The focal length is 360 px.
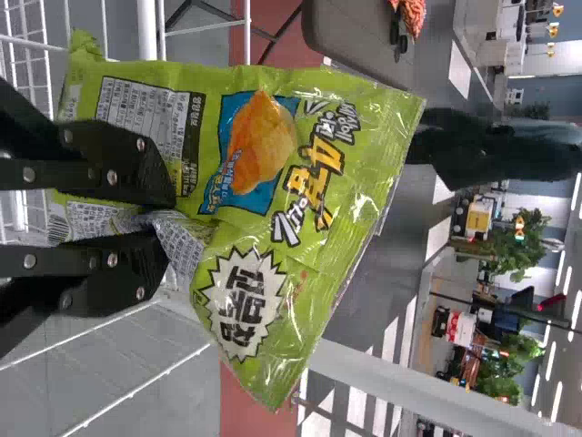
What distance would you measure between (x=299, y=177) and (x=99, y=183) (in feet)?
0.254

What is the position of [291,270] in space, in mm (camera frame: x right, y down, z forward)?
(-1, 23, 148)

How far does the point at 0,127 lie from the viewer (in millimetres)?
105

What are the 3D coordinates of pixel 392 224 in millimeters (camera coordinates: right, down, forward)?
(1089, 90, 4016)

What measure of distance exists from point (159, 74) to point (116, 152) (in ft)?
0.242

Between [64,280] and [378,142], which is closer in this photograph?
[64,280]

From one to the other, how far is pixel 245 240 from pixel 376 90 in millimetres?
95

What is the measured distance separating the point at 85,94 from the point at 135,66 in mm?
34

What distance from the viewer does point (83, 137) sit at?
12.2 centimetres

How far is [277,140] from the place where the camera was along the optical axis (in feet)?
0.517

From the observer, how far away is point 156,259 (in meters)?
0.152

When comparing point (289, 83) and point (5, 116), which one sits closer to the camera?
point (5, 116)

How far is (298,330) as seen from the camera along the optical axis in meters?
0.147

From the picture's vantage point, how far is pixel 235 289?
0.142 metres

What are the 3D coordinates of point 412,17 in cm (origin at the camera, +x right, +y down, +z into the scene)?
(36.7, -62.3, 111.2)

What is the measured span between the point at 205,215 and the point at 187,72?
7.8cm

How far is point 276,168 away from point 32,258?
0.304ft

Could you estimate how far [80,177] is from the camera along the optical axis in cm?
12.1

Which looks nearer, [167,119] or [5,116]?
[5,116]

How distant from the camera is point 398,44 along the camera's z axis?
1184 mm

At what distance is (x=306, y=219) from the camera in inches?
6.03
